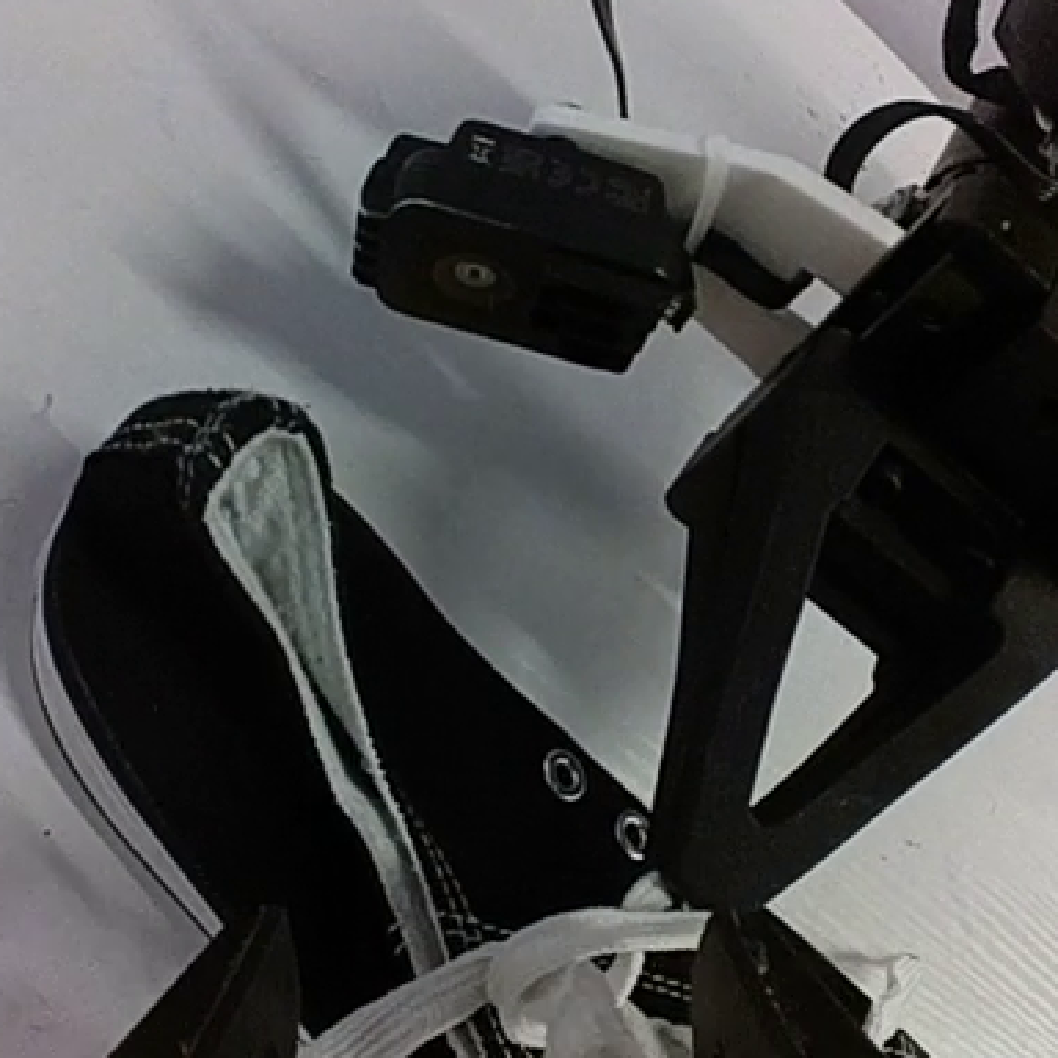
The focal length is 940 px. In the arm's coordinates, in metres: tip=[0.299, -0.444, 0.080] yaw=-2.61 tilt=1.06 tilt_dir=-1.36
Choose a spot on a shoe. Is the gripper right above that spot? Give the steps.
Shoe: pixel (276, 725)
Going straight down, the gripper lands at: (398, 954)
Offset right in the picture ≈ -0.019 m
Offset up in the picture ≈ 0.031 m
Picture right, in the arm's axes = (cos(yaw), sin(yaw)) = (cos(-2.61), sin(-2.61)) = (-0.862, -0.507)
Picture up, in the arm's axes = (-sin(yaw), cos(yaw)) = (0.507, -0.862)
Move = offset right · picture right + offset up · picture up = -0.019 · (-0.862, -0.507) + 0.031 · (0.507, -0.862) = (0.032, -0.017) m
Target = tip + move = (0.299, -0.444) + (0.032, -0.017) = (0.331, -0.461) m
Distance to move = √(0.032² + (-0.017)²) = 0.036 m
Lined up (within 0.02 m)? 0.036 ≥ 0.02, so no
